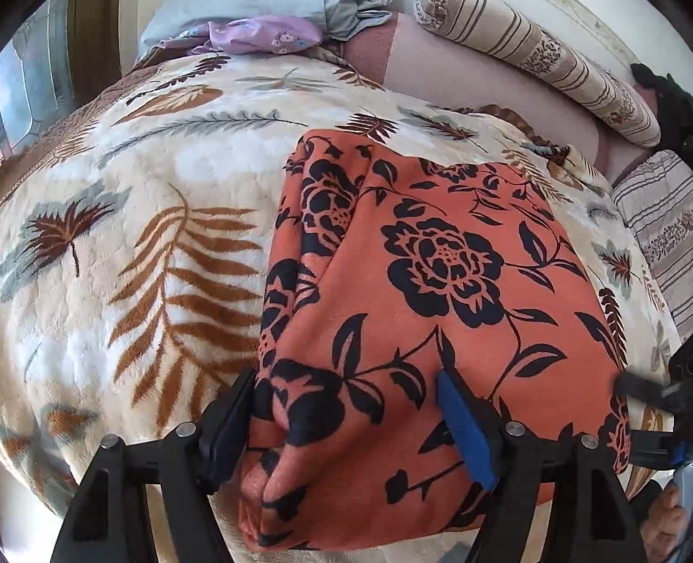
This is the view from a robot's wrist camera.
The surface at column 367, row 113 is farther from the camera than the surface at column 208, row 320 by 9 inches.
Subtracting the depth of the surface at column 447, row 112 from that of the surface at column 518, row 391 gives -14 inches.
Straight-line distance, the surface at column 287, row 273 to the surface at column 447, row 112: 21 inches.
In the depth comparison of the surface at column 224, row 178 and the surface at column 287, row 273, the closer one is the surface at column 287, row 273.
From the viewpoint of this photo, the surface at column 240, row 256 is 6 inches away.
